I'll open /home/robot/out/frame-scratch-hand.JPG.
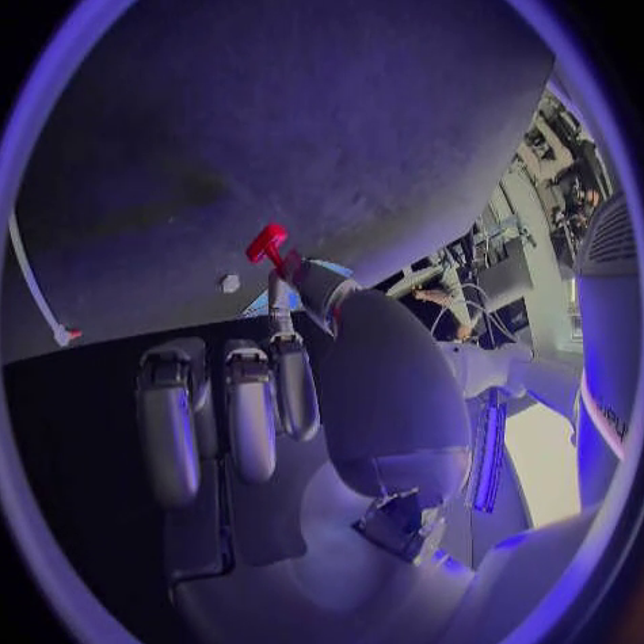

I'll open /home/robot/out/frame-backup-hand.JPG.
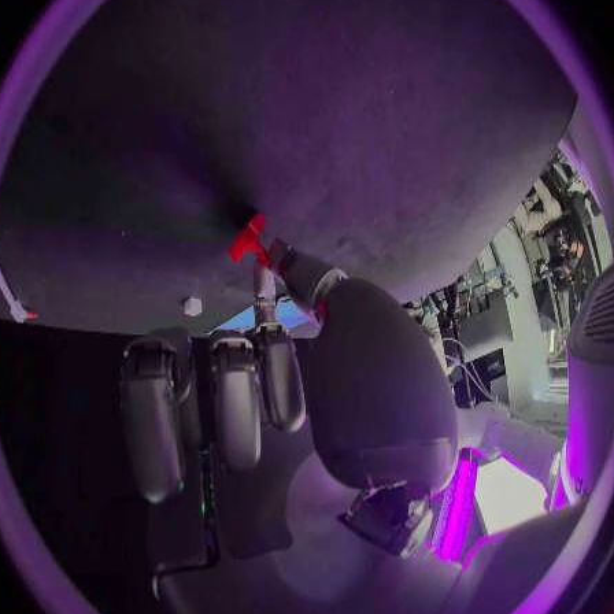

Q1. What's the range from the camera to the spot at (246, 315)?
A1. Roughly 0.298 meters

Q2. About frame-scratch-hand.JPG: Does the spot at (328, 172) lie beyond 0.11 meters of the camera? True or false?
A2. True

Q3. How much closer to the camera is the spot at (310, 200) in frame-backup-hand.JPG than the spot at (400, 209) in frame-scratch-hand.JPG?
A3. 0.118 meters

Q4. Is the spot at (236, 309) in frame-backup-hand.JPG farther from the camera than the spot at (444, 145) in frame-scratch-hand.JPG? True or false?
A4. True

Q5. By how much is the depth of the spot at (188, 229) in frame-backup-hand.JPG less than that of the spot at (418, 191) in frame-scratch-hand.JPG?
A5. 0.099 meters

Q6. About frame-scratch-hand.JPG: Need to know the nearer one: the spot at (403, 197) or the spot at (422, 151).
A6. The spot at (422, 151)

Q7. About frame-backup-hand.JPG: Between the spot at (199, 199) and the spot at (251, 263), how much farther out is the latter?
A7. Roughly 0.080 meters

